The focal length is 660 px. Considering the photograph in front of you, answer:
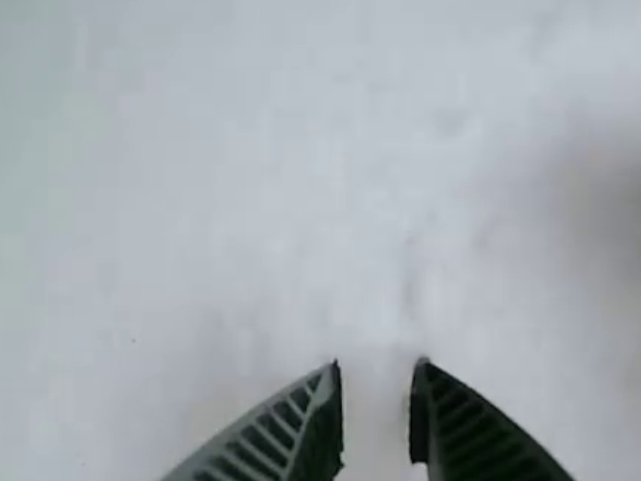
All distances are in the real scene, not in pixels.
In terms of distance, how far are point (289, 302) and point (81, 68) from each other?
6.77 inches

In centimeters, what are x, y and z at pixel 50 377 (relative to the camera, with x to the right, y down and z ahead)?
(-9.0, 4.6, 23.1)

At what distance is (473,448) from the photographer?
10.5cm

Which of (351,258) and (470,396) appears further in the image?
(351,258)

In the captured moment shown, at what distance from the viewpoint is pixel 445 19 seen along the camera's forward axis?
0.206 metres

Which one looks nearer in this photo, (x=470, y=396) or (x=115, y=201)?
(x=470, y=396)

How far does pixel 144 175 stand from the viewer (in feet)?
0.819

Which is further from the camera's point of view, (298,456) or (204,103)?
(204,103)

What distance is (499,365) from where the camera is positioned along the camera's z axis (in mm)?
154

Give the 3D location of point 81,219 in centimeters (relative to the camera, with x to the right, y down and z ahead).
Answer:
(-8.9, -0.8, 25.7)

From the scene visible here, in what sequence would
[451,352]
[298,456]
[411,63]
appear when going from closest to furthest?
[298,456]
[451,352]
[411,63]

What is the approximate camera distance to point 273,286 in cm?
19.8

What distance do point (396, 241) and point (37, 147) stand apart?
0.596 feet

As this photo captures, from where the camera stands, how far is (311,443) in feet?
0.373

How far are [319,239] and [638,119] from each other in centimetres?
9.3

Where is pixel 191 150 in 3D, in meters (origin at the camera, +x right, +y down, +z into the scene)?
(-0.046, -0.032, 0.242)

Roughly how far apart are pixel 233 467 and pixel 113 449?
115 millimetres

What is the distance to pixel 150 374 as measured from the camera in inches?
8.23

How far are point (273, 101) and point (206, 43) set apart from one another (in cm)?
5.2

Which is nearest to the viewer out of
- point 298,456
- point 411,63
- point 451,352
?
point 298,456

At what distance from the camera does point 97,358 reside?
0.733 feet

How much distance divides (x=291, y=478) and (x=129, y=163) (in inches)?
7.12

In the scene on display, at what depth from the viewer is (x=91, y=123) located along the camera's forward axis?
11.02 inches
